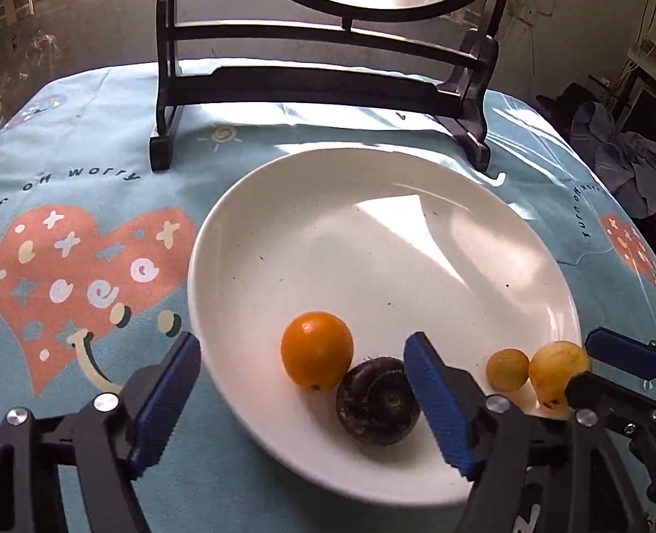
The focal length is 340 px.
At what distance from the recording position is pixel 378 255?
0.756 feet

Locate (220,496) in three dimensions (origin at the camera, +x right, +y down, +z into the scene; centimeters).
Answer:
(-4.7, 10.8, 12.4)

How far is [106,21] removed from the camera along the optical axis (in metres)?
0.56

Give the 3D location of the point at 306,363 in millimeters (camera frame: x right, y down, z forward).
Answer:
(-9, 43, 145)

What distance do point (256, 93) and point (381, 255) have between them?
203 mm

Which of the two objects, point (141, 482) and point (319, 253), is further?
point (319, 253)

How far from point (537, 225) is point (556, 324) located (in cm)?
14.1

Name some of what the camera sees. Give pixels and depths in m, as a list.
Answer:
- white plate [383,250]: 0.235 m
- dark wrinkled fruit [378,409]: 0.141 m
- yellow fruit [556,366]: 0.141 m
- small tan fruit [508,368]: 0.163 m
- black stand [323,80]: 0.307 m

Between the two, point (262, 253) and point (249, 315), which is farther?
point (262, 253)

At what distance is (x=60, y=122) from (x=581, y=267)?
0.58 meters

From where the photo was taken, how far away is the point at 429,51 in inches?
11.71

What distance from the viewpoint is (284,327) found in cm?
18.3

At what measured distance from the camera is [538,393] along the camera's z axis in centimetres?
14.9

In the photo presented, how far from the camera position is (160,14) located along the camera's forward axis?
19.4cm

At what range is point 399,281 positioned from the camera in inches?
8.68

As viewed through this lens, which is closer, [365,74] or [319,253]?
[319,253]

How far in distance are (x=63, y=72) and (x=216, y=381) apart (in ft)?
3.19

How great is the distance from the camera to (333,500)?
0.13m
